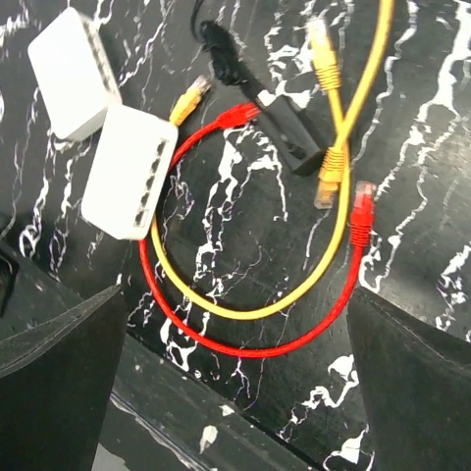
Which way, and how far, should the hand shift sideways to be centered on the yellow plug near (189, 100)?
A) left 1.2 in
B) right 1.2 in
A

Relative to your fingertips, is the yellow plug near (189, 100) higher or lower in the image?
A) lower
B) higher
B

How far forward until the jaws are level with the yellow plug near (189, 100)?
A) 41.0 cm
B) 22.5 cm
B

